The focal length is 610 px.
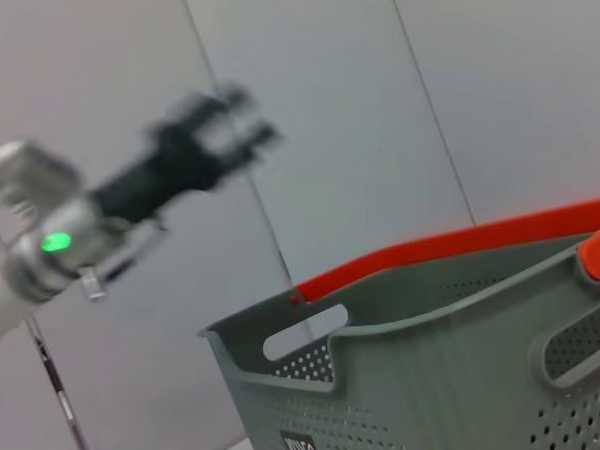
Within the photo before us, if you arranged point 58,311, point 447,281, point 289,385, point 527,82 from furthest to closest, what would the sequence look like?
point 58,311 → point 447,281 → point 527,82 → point 289,385

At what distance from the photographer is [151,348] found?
0.87 meters

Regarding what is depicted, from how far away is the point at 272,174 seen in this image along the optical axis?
0.92 metres

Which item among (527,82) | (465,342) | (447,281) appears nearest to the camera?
(465,342)

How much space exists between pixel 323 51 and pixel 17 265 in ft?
1.39

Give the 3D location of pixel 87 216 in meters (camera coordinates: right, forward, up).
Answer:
(-0.167, 0.486, 0.006)

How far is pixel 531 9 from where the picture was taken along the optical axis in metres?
0.50

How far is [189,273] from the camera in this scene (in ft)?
2.99

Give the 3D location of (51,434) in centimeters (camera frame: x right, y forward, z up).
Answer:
(-32.3, 80.4, -27.2)

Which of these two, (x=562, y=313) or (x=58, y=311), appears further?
(x=58, y=311)

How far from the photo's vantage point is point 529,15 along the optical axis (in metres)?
0.50

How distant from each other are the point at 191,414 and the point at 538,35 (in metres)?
0.67

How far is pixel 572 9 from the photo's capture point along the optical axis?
1.553ft

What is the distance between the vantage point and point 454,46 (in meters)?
0.58

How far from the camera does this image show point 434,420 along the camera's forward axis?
1.083 feet

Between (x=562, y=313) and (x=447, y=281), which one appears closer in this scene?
(x=562, y=313)

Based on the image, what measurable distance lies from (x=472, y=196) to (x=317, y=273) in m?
0.34

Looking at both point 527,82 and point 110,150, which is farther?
point 110,150

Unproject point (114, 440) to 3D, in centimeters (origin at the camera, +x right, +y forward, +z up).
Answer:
(-25.1, 83.6, -29.2)

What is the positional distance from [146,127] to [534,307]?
2.307 ft

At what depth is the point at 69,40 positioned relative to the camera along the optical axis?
2.904 ft

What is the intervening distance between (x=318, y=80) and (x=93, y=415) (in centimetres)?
53.2

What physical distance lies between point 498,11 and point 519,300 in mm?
298
